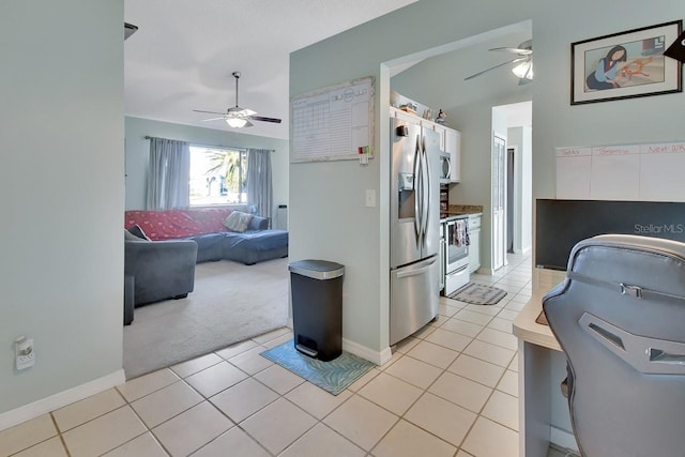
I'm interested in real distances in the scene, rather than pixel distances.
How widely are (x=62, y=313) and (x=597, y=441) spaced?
253 centimetres

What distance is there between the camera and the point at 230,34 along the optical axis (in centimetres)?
290

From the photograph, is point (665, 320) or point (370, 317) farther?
point (370, 317)

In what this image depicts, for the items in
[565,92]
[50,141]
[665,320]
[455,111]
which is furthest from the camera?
[455,111]

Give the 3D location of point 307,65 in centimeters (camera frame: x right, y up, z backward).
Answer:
(-30, 139, -277)

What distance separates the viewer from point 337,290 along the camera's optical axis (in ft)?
8.13

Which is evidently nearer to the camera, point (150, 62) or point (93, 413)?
point (93, 413)

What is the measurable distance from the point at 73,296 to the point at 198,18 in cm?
227

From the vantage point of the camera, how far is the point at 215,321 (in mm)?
3182

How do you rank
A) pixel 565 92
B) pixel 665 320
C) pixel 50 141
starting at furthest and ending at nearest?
pixel 50 141
pixel 565 92
pixel 665 320

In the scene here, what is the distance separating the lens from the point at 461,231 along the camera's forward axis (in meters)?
4.11

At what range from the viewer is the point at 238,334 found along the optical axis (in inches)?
114

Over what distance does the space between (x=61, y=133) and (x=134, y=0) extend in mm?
1253

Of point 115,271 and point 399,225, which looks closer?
point 115,271

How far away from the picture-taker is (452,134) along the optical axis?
15.5ft

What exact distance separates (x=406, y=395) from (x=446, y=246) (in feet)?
7.22

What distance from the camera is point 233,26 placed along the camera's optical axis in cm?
275

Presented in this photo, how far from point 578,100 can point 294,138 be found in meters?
2.02

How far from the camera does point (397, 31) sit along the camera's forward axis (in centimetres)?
224

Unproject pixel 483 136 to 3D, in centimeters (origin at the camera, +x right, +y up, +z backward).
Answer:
(208, 136, -481)

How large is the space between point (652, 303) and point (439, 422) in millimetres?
1420

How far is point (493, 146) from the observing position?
4832mm

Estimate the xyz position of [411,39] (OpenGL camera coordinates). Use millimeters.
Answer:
(463, 1271, -2180)
